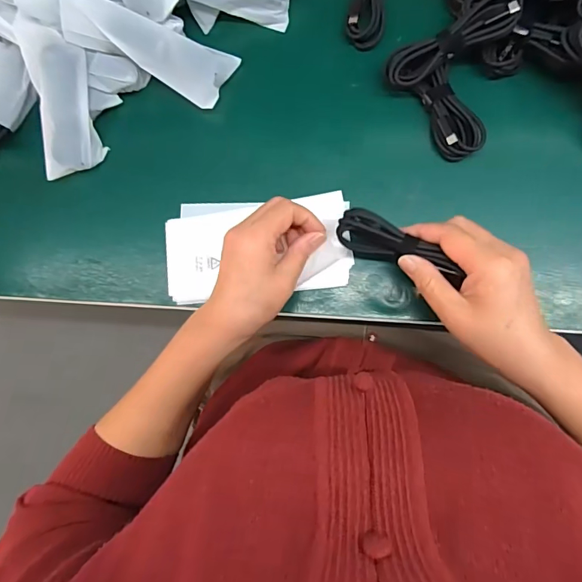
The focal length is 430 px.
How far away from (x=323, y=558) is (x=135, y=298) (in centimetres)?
29.2

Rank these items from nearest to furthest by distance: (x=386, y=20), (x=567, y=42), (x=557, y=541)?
(x=557, y=541) → (x=567, y=42) → (x=386, y=20)

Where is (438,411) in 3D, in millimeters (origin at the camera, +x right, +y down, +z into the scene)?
(83, 66, 247)

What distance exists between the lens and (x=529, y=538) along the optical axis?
195 mm

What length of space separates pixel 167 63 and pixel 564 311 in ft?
1.36

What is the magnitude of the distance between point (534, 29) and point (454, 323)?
0.841ft

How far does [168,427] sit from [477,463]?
22.7 cm

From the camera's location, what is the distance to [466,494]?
0.695ft

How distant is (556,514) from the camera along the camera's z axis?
0.656 feet

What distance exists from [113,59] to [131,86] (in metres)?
0.03

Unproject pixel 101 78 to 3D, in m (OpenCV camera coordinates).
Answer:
(-0.184, -0.207, 0.400)

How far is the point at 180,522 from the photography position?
21.8 centimetres

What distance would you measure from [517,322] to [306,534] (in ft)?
0.63

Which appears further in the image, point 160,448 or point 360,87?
point 360,87

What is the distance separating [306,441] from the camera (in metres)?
0.23

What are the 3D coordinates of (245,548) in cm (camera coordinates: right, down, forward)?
(-2.0, 11.2, 19.8)

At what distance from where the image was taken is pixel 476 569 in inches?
7.41

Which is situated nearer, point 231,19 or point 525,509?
point 525,509

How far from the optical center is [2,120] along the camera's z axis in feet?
1.36

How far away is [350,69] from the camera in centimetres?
39.5

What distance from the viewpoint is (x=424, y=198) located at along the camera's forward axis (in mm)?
388

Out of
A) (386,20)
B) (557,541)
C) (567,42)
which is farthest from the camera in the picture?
(386,20)

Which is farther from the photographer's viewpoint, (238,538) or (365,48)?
(365,48)
